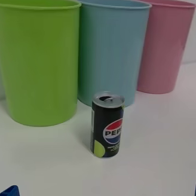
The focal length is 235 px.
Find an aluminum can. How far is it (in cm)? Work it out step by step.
Location: (106, 125)
Edge pixels: (106, 158), (108, 95)
Size in the image = √((108 − 106)² + (158 − 95)²) = 63 px
Physical size ≈ 10.8 cm
Distance from the camera = focal length × physical size / size in the image = 235 × 10.8 / 63 = 40.3 cm
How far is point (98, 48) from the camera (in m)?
0.477
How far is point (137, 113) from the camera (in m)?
0.553
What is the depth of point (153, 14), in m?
0.534
